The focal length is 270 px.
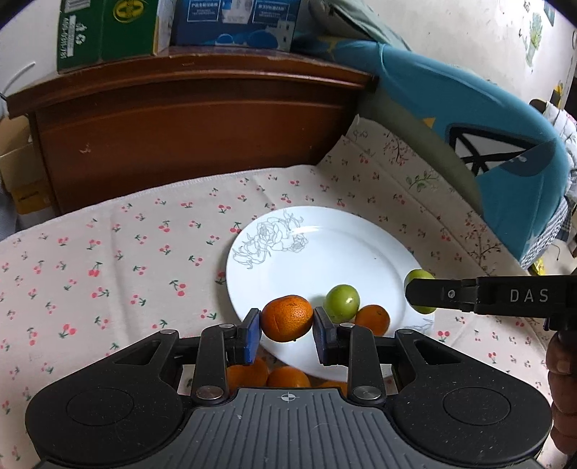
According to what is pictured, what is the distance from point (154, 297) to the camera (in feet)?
0.675

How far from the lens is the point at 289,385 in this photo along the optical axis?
0.513ft

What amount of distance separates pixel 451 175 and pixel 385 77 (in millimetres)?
175

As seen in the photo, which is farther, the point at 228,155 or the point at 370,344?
the point at 228,155

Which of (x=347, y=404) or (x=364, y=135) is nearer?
(x=347, y=404)

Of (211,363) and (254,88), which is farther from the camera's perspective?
(254,88)

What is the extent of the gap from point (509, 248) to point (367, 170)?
0.220 metres

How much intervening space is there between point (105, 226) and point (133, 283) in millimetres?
91

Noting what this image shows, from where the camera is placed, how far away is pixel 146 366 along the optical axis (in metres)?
0.069

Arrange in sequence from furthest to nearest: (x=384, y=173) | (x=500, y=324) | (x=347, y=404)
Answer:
1. (x=384, y=173)
2. (x=500, y=324)
3. (x=347, y=404)

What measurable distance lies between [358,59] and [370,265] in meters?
0.334

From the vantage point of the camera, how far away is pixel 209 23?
0.368 metres

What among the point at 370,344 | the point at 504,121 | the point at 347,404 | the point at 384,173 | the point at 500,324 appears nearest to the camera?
the point at 347,404

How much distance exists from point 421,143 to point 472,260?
0.162 meters

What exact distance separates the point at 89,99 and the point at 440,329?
1.463 feet

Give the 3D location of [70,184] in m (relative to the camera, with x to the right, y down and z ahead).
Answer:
(-0.277, -0.081, 0.250)

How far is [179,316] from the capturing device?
0.201m

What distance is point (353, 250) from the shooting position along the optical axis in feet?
0.953

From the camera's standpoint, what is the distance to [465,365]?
0.204ft

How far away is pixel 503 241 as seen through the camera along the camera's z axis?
231mm

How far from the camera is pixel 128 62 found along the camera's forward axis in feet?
0.607

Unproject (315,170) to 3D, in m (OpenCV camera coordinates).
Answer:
(0.040, -0.121, 0.398)

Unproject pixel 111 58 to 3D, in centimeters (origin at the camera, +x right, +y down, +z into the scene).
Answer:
(-18.0, -19.3, 17.5)
